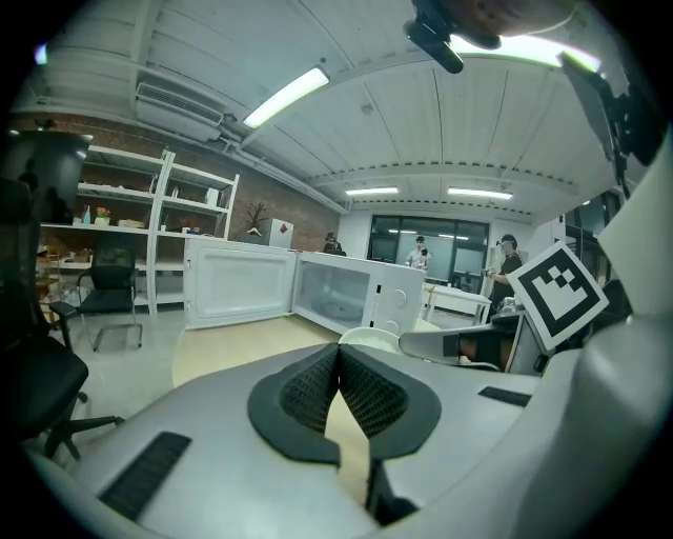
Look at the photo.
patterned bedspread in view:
No
